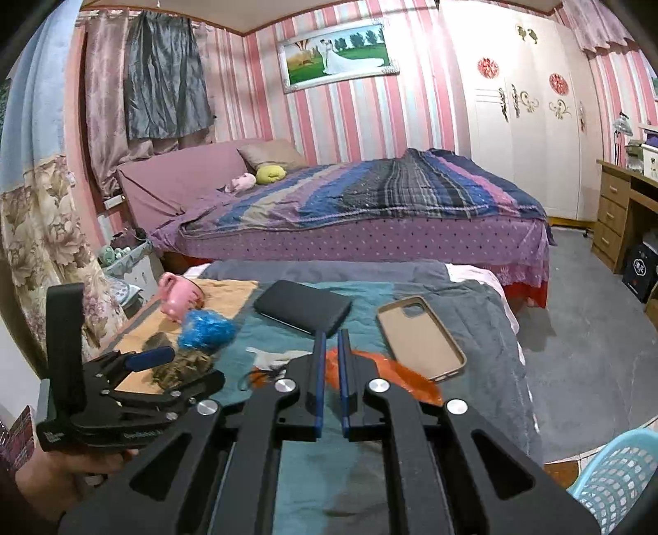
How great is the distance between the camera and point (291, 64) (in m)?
2.232

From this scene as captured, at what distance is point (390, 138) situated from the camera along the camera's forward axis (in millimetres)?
2414

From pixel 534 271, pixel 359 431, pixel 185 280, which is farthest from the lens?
pixel 534 271

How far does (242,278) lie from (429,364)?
0.399 m

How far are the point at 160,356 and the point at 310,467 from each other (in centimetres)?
18.6

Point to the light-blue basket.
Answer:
[617,482]

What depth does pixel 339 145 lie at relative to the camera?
2.628 metres

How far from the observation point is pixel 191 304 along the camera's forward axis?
41.6 cm

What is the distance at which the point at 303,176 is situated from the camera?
6.286 feet

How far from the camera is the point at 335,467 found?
17.9cm

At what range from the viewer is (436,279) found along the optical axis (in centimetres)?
39.5

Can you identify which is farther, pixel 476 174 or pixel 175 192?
pixel 175 192

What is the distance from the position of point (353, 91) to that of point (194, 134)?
170.7 centimetres

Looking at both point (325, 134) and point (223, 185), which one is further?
point (325, 134)

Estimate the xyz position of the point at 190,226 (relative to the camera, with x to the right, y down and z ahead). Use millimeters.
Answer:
(-762, -238, 1229)

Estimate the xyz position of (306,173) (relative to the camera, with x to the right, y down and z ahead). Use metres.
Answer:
(-0.203, -0.837, 2.076)

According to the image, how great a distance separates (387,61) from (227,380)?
297.6cm

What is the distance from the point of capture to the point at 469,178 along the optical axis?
1051 millimetres
